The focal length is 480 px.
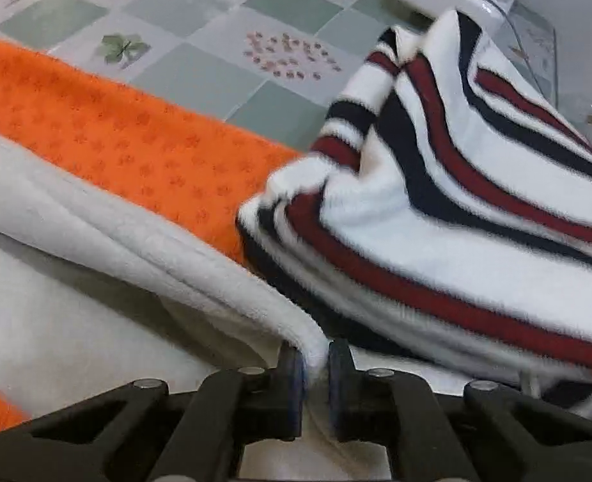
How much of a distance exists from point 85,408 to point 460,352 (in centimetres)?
19.2

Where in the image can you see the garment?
(85,215)

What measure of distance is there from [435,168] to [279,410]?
0.168m

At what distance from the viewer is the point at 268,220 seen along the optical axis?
8.98 inches

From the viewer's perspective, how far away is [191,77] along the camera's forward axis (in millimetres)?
411

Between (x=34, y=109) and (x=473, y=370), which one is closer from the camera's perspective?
(x=473, y=370)

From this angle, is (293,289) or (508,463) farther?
(293,289)

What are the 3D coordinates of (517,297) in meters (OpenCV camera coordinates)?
(0.101, 0.026, 0.200)

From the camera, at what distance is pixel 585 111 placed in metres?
0.855

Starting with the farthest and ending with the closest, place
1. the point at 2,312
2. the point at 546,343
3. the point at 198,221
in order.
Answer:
the point at 198,221, the point at 2,312, the point at 546,343

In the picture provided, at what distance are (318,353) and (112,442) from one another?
3.02 inches

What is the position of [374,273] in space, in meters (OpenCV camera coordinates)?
(0.034, 0.014, 0.205)

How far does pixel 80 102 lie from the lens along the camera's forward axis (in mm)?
353

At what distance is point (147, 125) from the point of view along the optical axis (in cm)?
35.6

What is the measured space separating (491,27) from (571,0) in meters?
0.423

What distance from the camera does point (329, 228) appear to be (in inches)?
7.94

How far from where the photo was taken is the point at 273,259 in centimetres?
23.7

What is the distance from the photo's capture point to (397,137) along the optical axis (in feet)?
0.713
